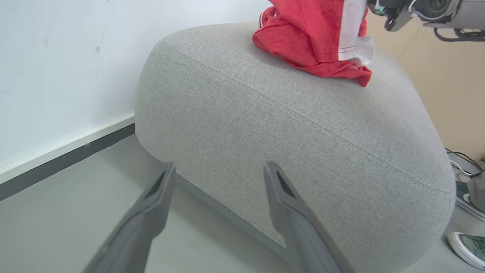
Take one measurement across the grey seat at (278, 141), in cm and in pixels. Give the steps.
True size ≈ 50.8 cm
Endpoints: (135, 101), (454, 190)
Size in pixels = √((454 - 135)² + (190 - 101)²) = 331 px
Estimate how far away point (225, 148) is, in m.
0.35
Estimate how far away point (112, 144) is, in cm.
57.3
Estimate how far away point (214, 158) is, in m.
0.36
